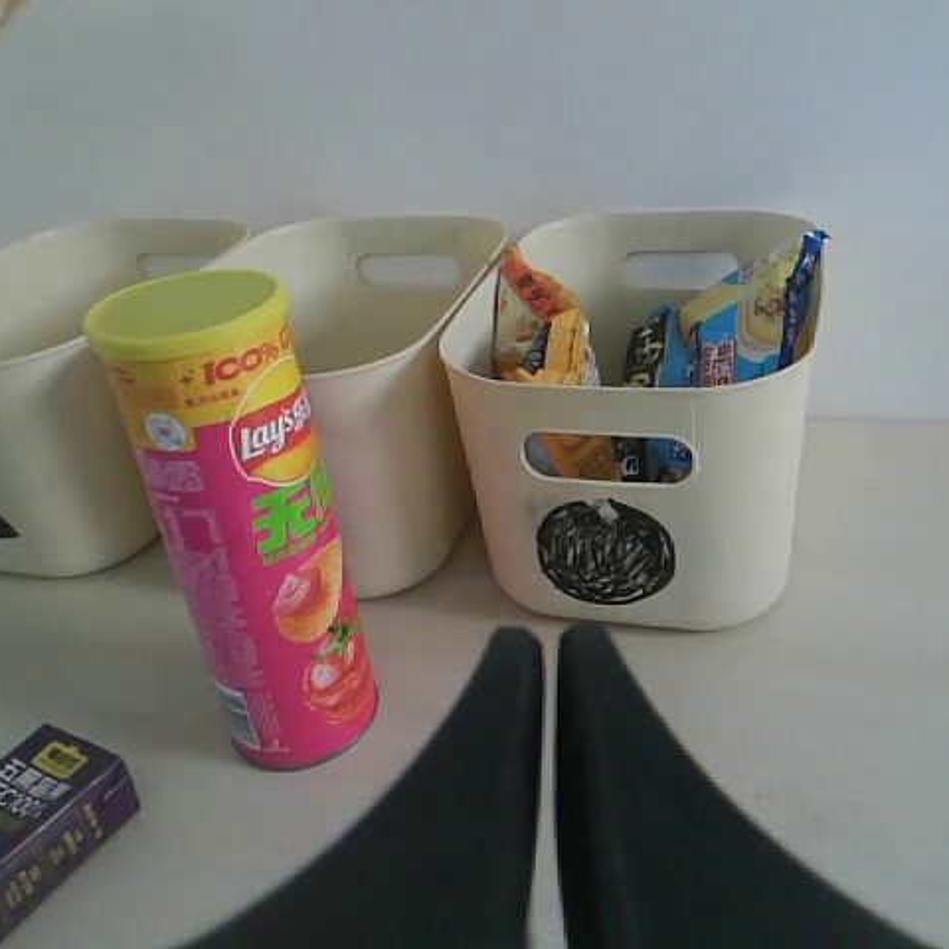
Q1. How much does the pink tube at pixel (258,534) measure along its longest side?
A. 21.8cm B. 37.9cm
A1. A.

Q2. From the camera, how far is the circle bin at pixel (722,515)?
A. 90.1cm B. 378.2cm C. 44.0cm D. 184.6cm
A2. C.

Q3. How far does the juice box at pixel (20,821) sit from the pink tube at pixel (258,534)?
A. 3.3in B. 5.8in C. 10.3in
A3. B.

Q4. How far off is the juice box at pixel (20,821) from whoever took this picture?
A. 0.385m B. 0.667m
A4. A.

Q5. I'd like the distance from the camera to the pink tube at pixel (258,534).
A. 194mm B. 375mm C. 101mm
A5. B.

